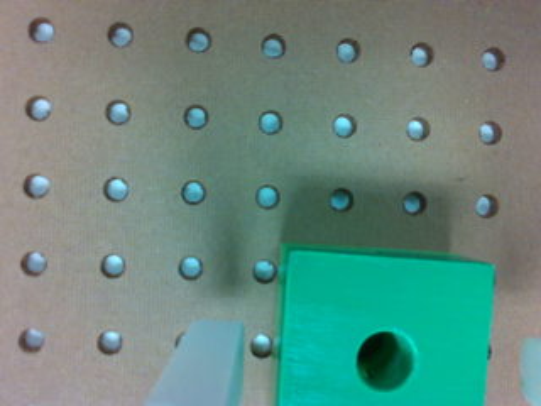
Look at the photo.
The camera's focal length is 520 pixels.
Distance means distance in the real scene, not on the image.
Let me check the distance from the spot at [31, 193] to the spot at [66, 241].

2.0 cm

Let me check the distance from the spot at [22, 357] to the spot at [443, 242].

14.7 cm

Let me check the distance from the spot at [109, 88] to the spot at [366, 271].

10.2 cm

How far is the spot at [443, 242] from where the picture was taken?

18.1 cm

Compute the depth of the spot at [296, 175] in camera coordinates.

17.7 cm

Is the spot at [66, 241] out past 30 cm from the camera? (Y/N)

N

